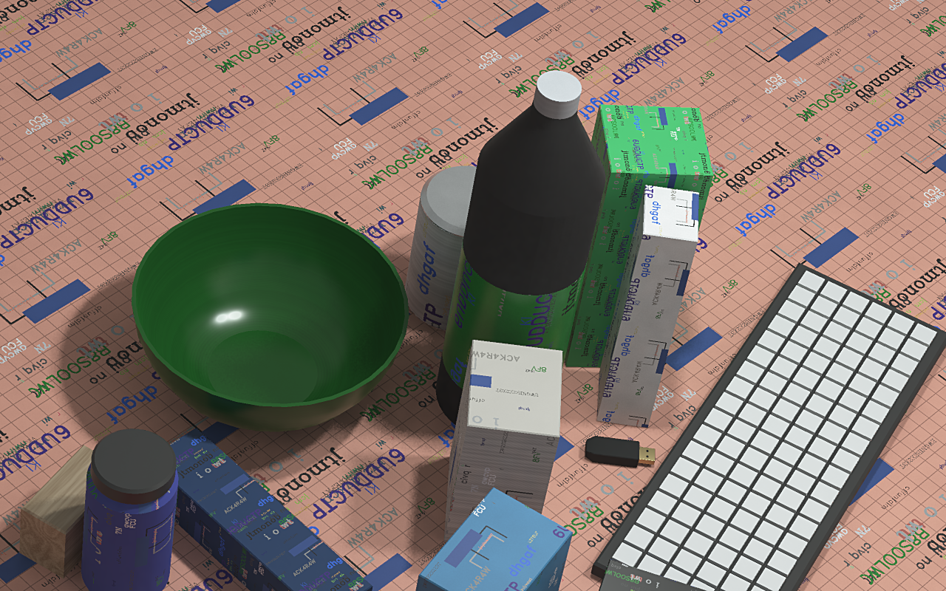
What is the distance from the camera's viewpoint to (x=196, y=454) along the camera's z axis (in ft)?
6.72

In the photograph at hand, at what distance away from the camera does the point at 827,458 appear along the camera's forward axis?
2.15 meters

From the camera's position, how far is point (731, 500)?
6.934 feet

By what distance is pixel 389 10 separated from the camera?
245.2 cm

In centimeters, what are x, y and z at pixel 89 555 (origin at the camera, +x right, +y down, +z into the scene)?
(-25.6, 17.4, 197.4)

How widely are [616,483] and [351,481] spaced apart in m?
0.19

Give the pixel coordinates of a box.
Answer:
(647, 305)

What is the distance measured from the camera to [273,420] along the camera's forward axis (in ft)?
6.73

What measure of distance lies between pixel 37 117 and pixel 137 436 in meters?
0.45

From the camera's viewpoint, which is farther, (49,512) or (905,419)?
(905,419)

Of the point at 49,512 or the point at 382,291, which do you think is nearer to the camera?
the point at 49,512

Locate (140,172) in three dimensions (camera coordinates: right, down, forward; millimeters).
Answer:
(-257, -95, 2285)

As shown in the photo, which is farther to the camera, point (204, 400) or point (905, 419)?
point (905, 419)

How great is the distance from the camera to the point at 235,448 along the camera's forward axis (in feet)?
6.92

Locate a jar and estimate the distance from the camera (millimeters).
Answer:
(129, 513), 1922 millimeters

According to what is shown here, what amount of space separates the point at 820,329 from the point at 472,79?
371 mm

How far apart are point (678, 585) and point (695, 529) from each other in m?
0.21

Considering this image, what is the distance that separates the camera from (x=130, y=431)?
76.53 inches

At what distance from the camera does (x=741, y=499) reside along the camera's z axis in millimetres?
2119
